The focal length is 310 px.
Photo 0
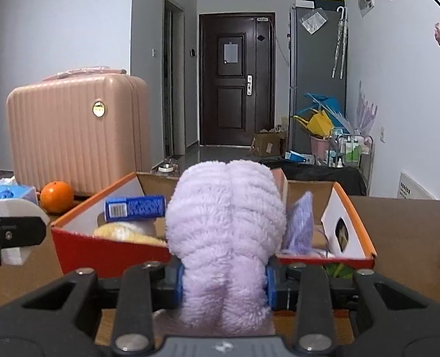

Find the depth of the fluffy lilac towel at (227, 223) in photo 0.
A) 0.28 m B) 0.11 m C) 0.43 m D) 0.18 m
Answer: B
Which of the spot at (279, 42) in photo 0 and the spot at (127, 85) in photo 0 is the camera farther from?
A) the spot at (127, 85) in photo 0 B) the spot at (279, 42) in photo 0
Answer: B
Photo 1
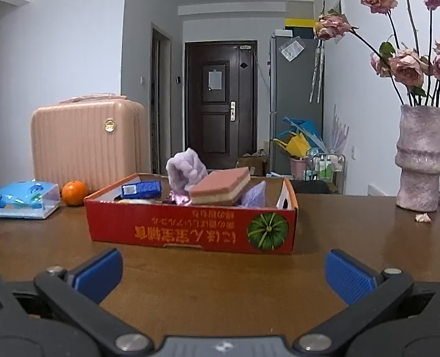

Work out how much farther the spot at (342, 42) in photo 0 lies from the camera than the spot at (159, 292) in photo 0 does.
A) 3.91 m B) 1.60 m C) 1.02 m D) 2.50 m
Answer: D
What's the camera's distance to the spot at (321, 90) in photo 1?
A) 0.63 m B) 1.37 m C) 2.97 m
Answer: C
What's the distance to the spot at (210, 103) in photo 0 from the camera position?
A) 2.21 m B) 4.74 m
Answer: B
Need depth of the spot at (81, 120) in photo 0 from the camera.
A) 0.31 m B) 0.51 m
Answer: B
